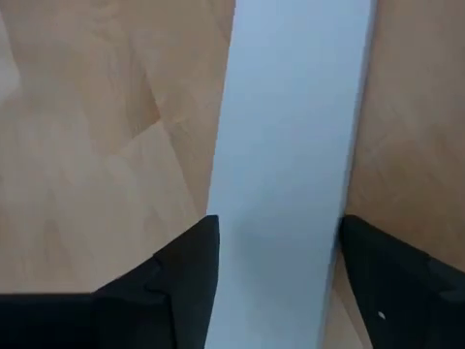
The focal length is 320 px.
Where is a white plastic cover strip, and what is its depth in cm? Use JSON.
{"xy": [297, 61], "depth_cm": 10.9}
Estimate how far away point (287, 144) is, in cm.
11.1
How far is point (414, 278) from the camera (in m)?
0.06
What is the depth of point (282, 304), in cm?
11.1
